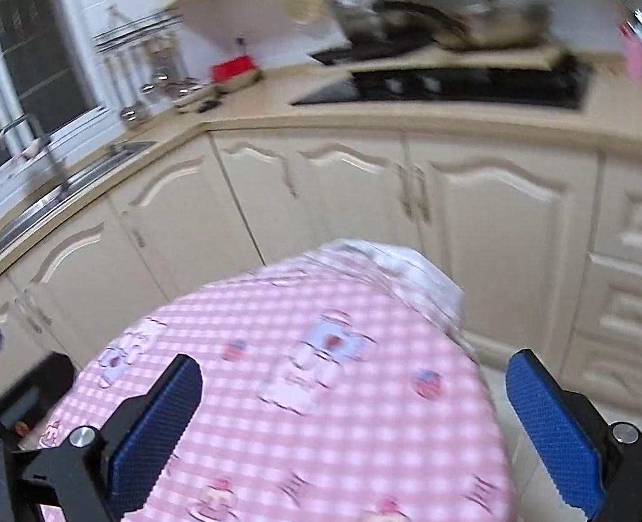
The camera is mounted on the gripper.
Which sits in front relative to the camera, the spot at (504, 253) or the spot at (424, 342)? Answer in a sentence. Pretty sure it's the spot at (424, 342).
is the spot at (218, 132) more distant from the lens than the spot at (123, 134)
Write 1 for yes and 0 for no. 0
From where this photo was taken, how far away is the spot at (54, 383)? Tell me briefly. Estimated at 4.6 inches.
What distance is the spot at (602, 323) from the camera at? Answer in a sentence. It's 26.3 inches away.
So how far is the spot at (424, 342) from the spot at (231, 206)? Answer in a sentence. It's about 47.2 inches.
Tell me the distance from the viewpoint to the spot at (231, 206). Tell me briefly. About 57.0 inches.
Estimate the real-world distance between the spot at (504, 253) and the spot at (123, 134). Tell me briefly. 65.2 inches or so.
